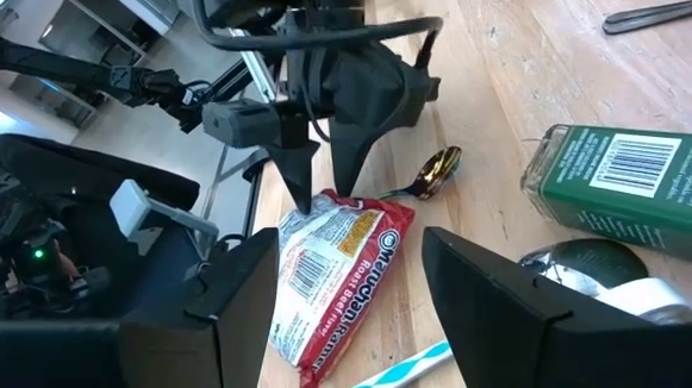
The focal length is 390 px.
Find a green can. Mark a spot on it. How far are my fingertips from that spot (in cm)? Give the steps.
Where the fingertips would meet: pixel (350, 241), depth: about 10.9 cm
Green can: pixel (611, 174), depth: about 16.7 cm
Forward = object depth - fingertip depth = 16.7 - 10.9 = 5.8 cm
Right of the fingertips: about 12.1 cm
Down from the fingertips: about -1.9 cm
Distance = sqrt(forward^2 + right^2 + down^2) = sqrt(5.8^2 + 12.1^2 + (-1.9)^2) = 13.6 cm
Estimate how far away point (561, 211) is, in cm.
19.0
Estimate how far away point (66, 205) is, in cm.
110.6
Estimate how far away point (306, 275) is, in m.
0.267
